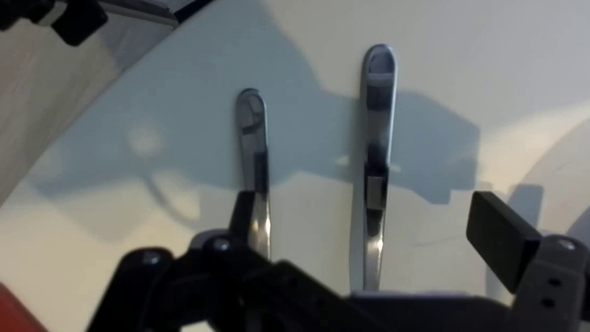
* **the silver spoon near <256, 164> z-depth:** 7.2 in
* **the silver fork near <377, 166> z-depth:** 7.0 in
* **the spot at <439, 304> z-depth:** 3.7 in
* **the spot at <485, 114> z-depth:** 6.8 in
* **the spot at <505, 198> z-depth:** 7.1 in
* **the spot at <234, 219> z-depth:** 5.2 in
